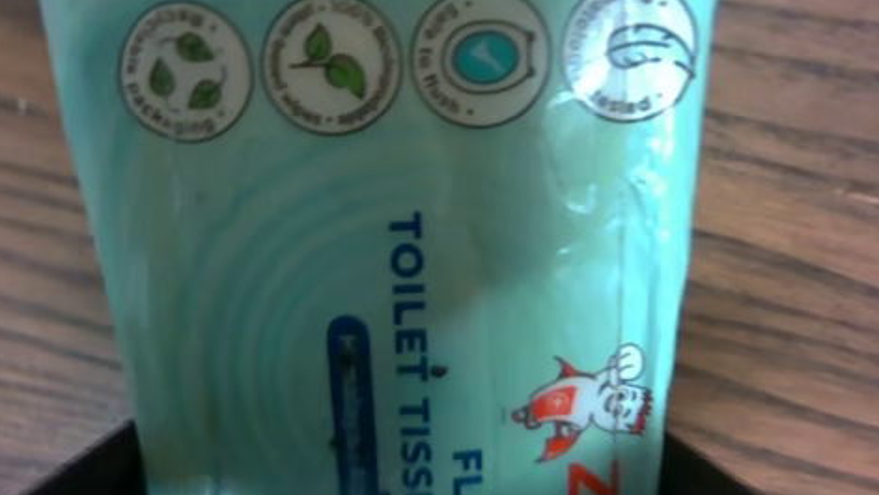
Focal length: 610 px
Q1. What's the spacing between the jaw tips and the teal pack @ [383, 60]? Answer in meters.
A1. roughly 0.061 m

